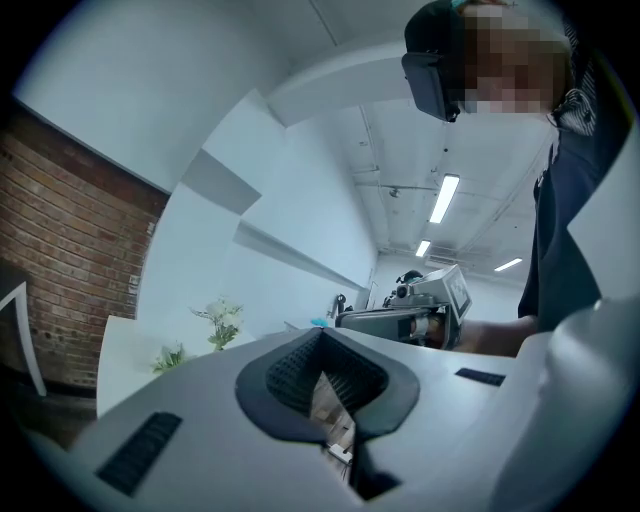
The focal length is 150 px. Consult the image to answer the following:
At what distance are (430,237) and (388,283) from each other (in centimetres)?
196.0

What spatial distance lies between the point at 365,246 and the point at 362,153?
86.93 inches

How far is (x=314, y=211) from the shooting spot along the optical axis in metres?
1.62

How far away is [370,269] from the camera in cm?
448.2

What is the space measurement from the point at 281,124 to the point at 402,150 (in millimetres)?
1822

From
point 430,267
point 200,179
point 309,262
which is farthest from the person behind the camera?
point 430,267

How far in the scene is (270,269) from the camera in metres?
1.43

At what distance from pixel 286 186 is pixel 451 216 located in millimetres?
3387

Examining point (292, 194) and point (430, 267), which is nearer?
point (292, 194)

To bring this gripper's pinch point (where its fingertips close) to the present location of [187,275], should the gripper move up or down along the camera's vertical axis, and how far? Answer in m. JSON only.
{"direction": "down", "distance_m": 0.056}

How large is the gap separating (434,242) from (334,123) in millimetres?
4060

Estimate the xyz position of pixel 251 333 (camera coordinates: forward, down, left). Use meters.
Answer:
(1.311, 0.770, 0.673)

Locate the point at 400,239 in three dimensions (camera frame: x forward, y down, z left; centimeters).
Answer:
(429.7, -47.8, -245.4)

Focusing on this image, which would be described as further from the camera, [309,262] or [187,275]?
[309,262]

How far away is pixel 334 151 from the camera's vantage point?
1778 mm

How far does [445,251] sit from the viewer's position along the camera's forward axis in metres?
3.88

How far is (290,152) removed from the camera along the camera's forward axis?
116.8cm

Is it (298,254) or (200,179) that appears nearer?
(200,179)

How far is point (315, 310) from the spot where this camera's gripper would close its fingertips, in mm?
2349

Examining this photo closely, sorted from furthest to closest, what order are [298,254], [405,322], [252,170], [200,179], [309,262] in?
[309,262]
[298,254]
[252,170]
[200,179]
[405,322]

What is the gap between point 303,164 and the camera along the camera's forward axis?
1.34 metres

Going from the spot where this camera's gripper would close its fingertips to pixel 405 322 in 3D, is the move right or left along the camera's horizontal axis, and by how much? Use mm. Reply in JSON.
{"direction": "right", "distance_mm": 87}

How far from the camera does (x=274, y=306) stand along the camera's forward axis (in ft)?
5.06

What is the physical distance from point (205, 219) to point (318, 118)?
5.339ft

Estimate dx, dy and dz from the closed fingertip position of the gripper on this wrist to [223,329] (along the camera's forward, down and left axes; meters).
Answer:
(0.352, 0.218, 0.359)

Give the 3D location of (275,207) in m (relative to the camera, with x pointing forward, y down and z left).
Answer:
(1.156, -0.383, 0.359)

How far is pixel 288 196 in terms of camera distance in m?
1.26
